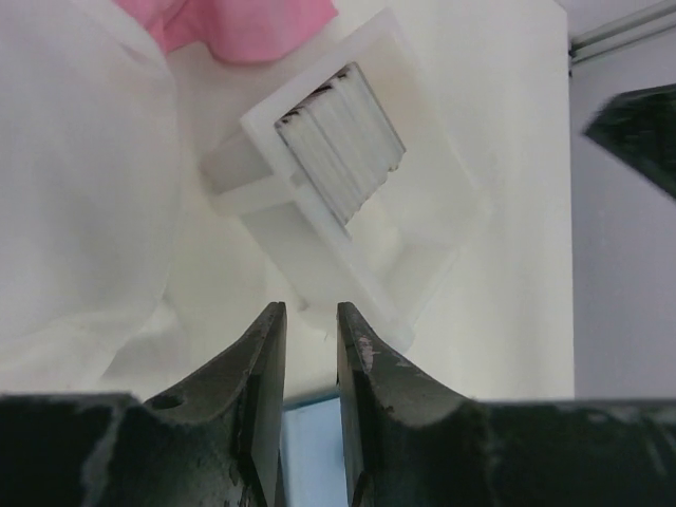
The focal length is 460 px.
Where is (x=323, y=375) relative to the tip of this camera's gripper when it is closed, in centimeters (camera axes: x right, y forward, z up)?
(-0.1, 15.0, -6.1)

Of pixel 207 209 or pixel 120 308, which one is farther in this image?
pixel 207 209

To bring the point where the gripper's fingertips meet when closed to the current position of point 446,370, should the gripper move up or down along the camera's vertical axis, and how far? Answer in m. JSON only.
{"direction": "down", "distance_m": 0.077}

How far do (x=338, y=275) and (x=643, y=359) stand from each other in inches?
19.45

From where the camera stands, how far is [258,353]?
0.097m

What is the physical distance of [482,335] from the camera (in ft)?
1.364

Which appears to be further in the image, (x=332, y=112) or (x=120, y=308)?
(x=332, y=112)

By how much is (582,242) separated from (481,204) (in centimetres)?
39.2

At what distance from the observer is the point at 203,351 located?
0.810 ft

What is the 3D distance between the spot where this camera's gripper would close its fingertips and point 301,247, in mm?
97

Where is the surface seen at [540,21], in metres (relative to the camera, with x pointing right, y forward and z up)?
(0.232, 0.532, 0.267)

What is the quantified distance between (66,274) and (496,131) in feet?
1.346

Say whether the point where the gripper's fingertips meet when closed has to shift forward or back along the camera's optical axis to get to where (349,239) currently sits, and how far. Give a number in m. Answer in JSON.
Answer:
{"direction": "forward", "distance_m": 0.066}

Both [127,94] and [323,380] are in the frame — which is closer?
[127,94]

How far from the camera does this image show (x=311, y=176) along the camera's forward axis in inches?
7.94

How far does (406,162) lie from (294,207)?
11.8 centimetres

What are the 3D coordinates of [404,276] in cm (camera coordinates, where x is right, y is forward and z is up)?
(4.7, 32.8, -1.6)

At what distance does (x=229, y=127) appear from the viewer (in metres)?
0.264

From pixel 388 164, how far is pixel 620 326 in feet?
1.587

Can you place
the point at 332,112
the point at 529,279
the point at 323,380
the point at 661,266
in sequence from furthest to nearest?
the point at 661,266, the point at 529,279, the point at 323,380, the point at 332,112

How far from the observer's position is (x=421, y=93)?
26.4 centimetres

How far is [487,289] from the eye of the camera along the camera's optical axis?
426mm

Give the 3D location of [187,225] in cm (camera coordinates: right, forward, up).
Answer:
(-8.2, 24.5, 1.5)

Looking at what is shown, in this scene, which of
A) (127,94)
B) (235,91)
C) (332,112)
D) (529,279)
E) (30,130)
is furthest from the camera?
(529,279)

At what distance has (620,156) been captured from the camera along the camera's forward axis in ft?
0.395

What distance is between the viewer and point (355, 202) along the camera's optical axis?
0.218 meters
